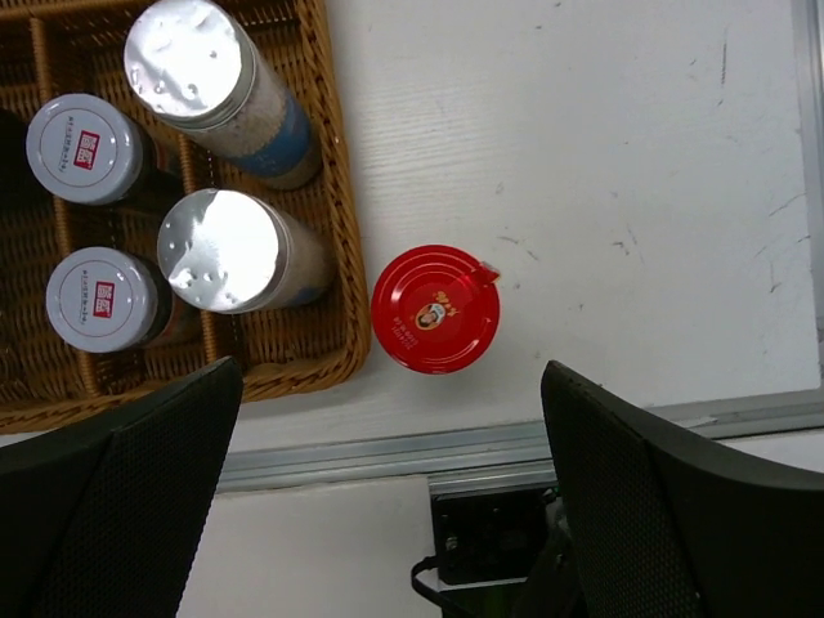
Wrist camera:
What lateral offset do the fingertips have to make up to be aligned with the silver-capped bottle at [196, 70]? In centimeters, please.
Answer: left 9.3 centimetres
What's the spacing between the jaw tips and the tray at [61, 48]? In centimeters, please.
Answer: 36.5 centimetres
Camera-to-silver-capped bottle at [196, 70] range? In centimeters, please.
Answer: 22.8 centimetres
